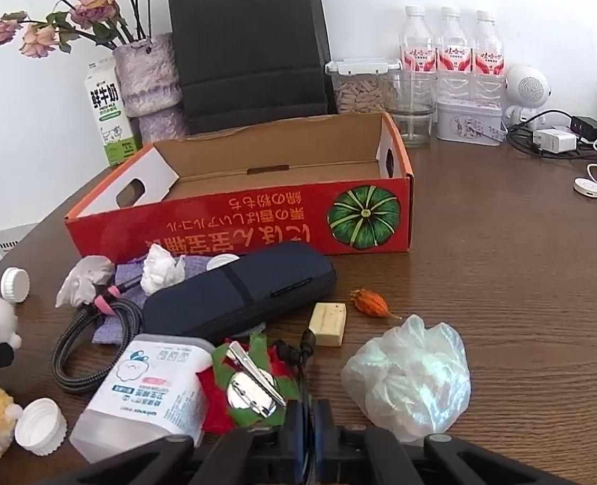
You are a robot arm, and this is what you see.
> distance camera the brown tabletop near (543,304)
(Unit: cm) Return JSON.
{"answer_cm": 25.3}
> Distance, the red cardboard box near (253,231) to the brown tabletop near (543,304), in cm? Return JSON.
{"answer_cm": 24.0}
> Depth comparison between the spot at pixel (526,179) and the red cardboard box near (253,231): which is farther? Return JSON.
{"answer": "spot at pixel (526,179)"}
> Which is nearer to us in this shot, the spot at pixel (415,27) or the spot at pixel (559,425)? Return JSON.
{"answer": "spot at pixel (559,425)"}
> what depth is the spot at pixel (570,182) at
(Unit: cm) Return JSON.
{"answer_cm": 43.6}
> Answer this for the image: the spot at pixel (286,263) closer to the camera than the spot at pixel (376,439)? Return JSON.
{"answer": false}
